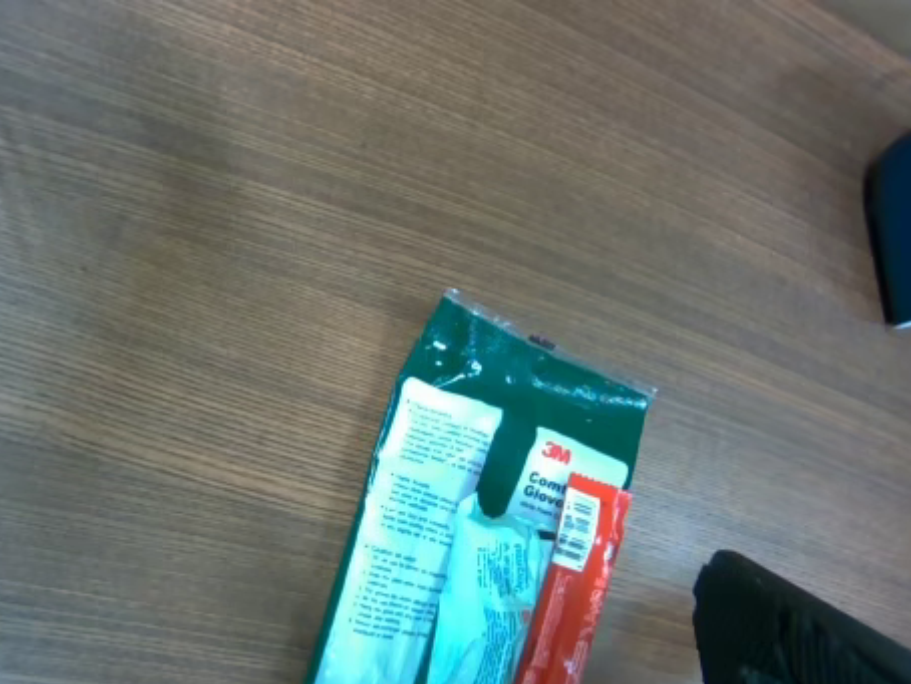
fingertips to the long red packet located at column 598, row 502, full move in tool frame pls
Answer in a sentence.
Shift 0.120 m to the right, 0.132 m down and 0.189 m forward.
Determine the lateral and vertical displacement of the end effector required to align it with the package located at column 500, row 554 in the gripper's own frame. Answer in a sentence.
The sideways and vertical offset from the gripper's axis to the package located at column 500, row 554 is 0.065 m to the right and 0.136 m down.
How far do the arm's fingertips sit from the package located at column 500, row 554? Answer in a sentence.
That's about 0.218 m.
